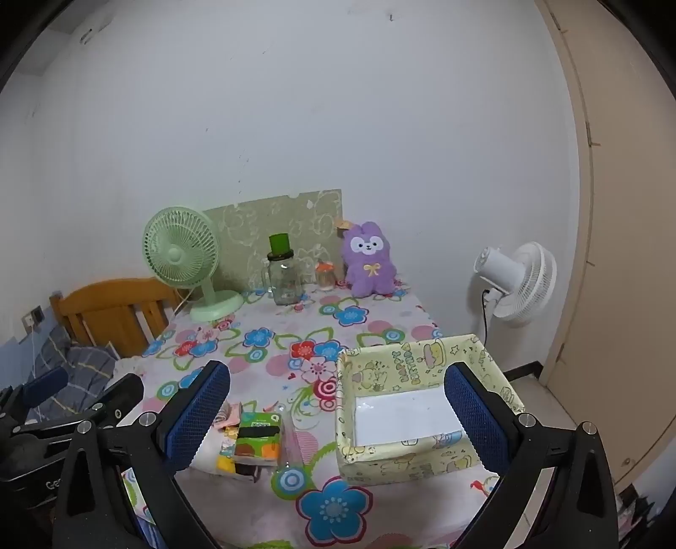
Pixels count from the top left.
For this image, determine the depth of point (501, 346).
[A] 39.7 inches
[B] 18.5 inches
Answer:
[A] 39.7 inches
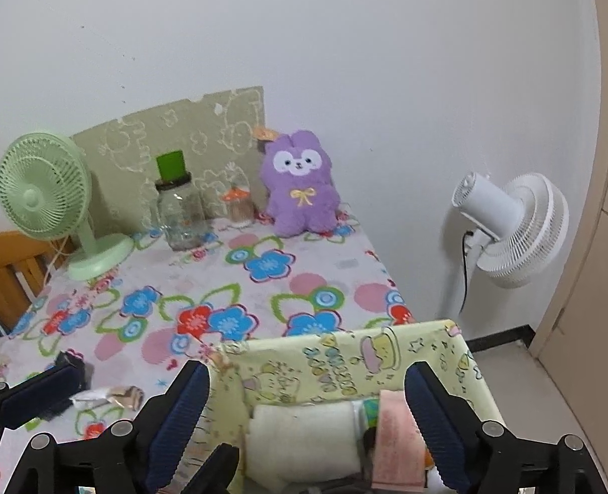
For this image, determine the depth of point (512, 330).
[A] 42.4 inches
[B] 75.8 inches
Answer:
[A] 42.4 inches
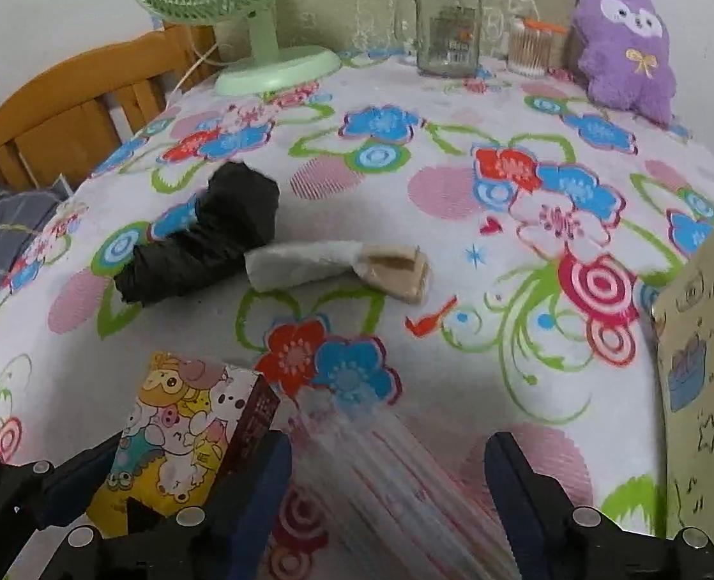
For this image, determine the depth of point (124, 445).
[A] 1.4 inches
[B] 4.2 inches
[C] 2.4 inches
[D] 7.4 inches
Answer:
[B] 4.2 inches
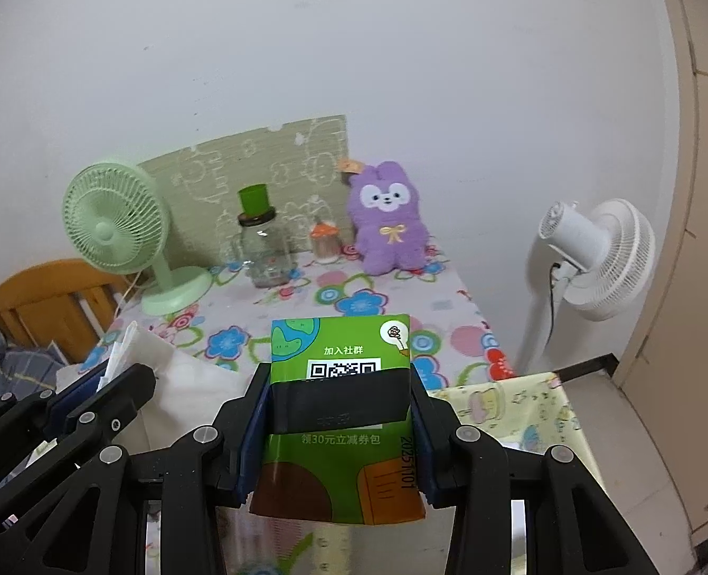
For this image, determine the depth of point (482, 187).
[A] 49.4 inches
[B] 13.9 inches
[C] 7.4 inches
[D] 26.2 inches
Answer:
[D] 26.2 inches
